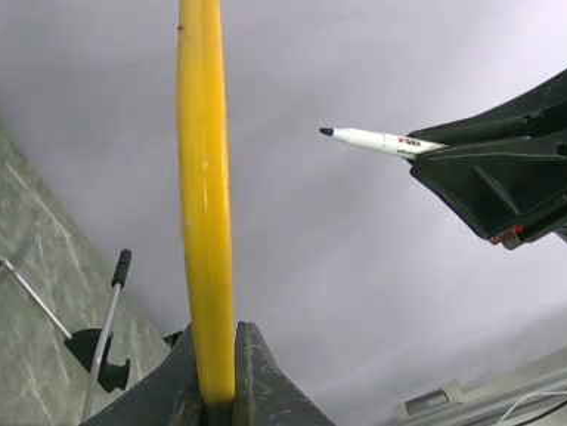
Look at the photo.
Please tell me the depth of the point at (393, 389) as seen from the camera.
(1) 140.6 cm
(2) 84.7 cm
2

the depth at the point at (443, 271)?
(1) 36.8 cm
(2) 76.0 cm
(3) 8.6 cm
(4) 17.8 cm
2

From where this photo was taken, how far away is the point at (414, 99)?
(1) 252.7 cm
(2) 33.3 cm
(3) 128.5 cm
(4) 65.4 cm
4

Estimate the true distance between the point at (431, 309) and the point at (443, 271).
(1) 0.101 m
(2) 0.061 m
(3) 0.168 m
2

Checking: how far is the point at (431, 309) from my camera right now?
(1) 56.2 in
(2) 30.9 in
2

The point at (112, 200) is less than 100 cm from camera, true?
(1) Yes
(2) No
1

